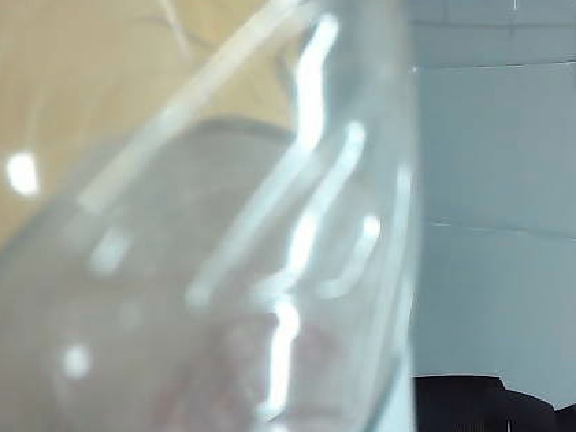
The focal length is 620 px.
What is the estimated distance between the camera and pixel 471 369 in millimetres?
1718

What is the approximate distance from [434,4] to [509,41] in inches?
8.46

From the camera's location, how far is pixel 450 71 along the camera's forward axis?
1.613 metres

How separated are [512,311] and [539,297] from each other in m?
0.079

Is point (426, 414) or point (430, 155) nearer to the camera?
point (426, 414)

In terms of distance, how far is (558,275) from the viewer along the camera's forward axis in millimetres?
1624

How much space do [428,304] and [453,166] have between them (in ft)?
1.273

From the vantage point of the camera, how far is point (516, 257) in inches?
64.65

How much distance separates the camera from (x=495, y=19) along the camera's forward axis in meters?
1.557

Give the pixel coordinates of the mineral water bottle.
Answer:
(136, 278)

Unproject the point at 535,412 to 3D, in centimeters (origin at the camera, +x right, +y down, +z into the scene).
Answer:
(48.5, 38.4, 122.7)

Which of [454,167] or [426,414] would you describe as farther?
[454,167]

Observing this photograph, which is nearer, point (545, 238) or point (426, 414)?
point (426, 414)

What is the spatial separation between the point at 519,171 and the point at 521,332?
43.5 centimetres

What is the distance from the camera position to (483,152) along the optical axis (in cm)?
162.2

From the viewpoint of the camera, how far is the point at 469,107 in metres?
1.614

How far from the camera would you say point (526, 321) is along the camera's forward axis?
166.2 cm

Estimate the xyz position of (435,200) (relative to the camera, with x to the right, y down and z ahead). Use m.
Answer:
(0.401, -0.043, 1.676)
